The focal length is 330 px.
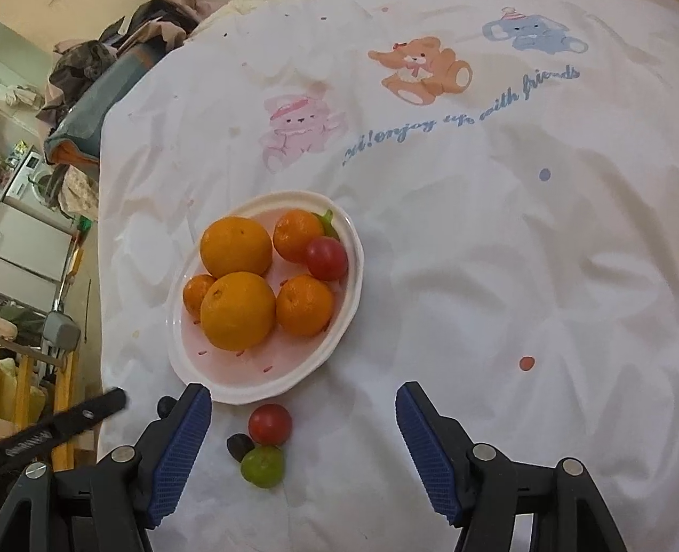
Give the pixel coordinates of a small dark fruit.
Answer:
(238, 446)

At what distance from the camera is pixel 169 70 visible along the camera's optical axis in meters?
0.57

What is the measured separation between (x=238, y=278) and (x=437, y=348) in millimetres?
150

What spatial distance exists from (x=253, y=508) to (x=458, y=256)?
0.23 metres

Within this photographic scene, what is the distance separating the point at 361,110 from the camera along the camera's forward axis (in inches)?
12.26

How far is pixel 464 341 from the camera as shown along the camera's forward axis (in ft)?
0.63

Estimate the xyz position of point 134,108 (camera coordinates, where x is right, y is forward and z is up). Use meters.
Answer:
(-0.377, 0.481, 0.334)

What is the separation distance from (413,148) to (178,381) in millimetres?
301

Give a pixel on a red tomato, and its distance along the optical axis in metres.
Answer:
[270, 424], 0.207 metres

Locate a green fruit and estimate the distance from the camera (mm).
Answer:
[263, 466], 195 mm

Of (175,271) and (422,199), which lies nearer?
(422,199)

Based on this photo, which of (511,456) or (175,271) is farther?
(175,271)

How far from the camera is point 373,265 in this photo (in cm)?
24.7

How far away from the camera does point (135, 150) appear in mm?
450

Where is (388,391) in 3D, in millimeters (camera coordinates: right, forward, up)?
(32, 199, -73)

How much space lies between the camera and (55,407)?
3.299 ft

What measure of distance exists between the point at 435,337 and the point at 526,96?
9.25 inches

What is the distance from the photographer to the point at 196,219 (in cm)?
35.7

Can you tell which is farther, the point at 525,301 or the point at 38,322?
the point at 38,322

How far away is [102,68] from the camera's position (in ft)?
1.86
